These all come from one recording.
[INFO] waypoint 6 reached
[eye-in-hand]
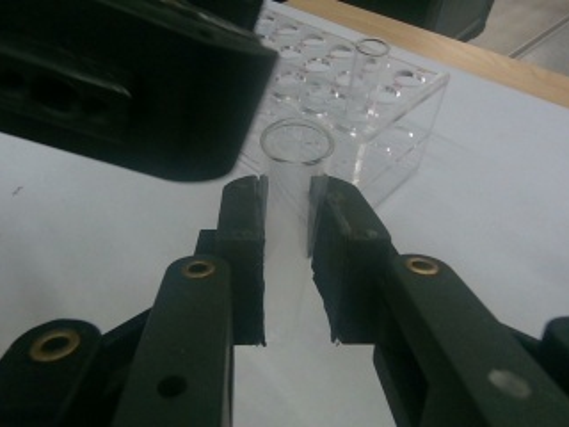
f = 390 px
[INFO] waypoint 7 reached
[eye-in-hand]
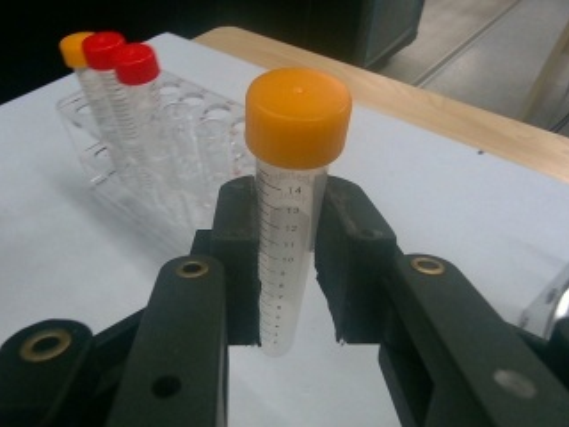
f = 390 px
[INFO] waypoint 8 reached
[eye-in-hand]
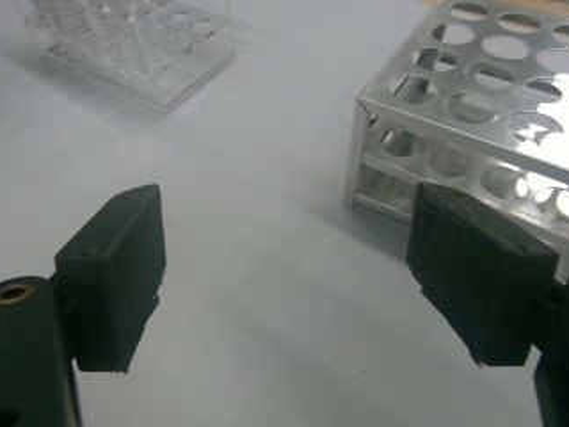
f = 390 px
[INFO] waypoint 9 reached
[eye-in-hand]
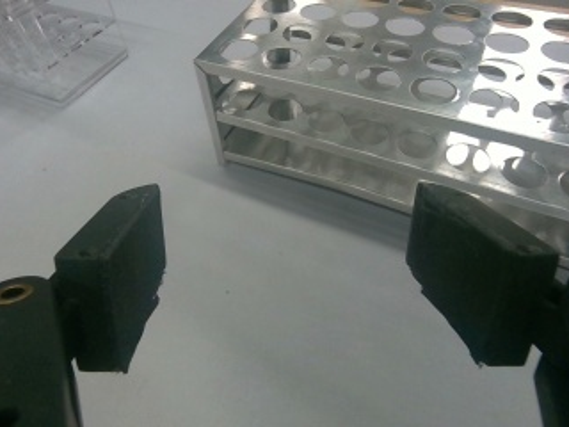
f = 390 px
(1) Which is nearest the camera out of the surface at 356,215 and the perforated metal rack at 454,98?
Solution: The perforated metal rack at 454,98
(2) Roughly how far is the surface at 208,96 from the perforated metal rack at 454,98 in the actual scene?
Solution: Approx. 11.7 centimeters
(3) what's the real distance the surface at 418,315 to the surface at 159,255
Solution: Approx. 13.3 centimeters
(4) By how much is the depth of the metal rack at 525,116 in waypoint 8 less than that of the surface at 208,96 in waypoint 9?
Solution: 5.2 centimeters
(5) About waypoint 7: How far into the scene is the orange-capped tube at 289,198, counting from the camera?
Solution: Approx. 7.9 centimeters
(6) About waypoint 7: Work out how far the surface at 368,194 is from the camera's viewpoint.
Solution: Approx. 29.5 centimeters
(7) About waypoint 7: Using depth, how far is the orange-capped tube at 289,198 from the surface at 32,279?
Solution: Approx. 23.2 centimeters
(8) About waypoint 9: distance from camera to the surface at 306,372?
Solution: Approx. 16.7 centimeters
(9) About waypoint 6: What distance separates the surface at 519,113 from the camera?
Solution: Approx. 32.6 centimeters
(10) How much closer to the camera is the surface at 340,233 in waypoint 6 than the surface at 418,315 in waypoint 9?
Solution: 10.3 centimeters
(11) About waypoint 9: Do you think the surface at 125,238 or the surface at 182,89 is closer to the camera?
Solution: The surface at 125,238
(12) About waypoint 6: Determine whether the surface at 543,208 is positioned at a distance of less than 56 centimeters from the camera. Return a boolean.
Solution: True
